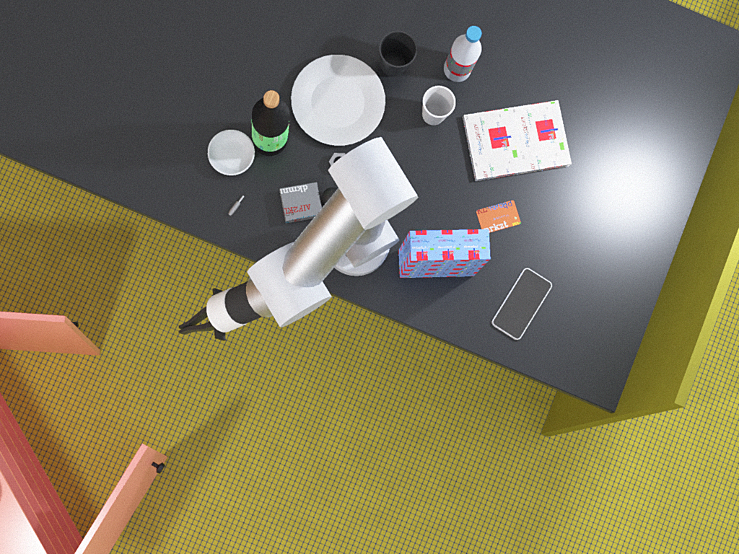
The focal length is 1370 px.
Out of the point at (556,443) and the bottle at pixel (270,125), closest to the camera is the bottle at pixel (270,125).
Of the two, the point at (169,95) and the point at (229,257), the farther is the point at (229,257).
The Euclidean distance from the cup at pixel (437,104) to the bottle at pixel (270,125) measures 0.43m.
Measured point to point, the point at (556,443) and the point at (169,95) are 1.42m apart.
